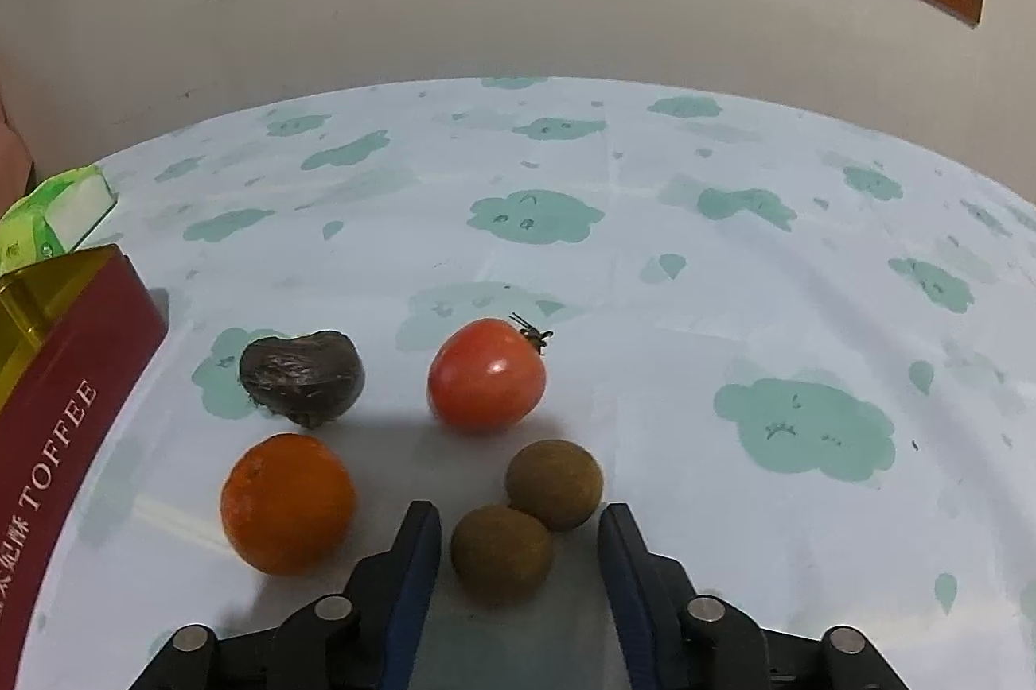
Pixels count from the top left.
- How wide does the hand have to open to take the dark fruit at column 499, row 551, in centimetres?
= 2.4
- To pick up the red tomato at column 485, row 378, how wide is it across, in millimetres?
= 33
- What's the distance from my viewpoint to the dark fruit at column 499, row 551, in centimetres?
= 10.8
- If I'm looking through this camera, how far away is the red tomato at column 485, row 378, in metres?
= 0.135
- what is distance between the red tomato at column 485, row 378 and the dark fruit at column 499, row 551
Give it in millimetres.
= 48
